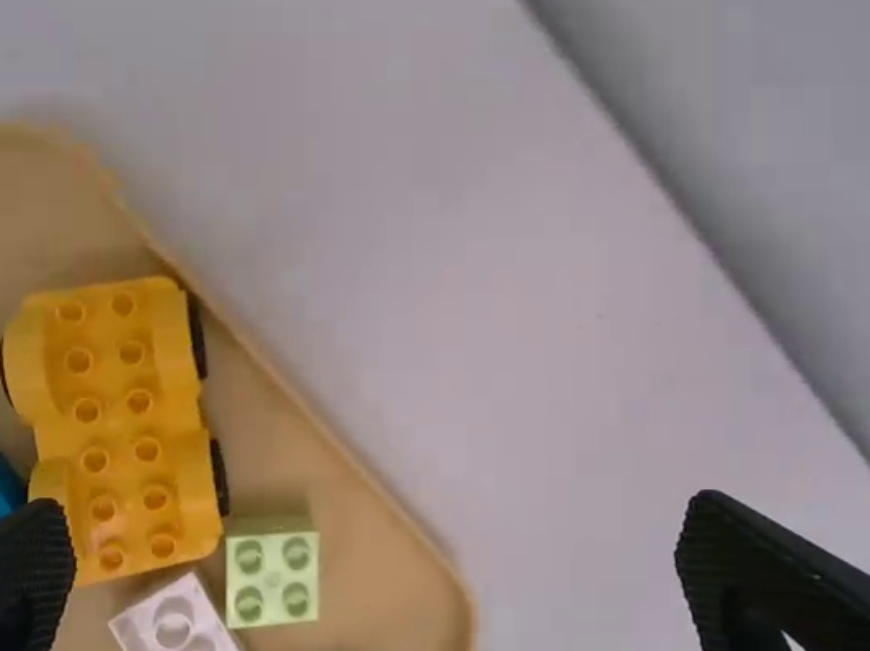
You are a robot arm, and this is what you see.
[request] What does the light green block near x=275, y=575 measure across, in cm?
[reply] around 3.3 centimeters
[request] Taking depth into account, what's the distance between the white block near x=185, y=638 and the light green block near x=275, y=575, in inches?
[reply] around 1.5 inches
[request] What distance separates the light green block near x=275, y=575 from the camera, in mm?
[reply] around 224 millimeters
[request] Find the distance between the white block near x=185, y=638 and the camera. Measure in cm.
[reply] around 22.2 centimeters
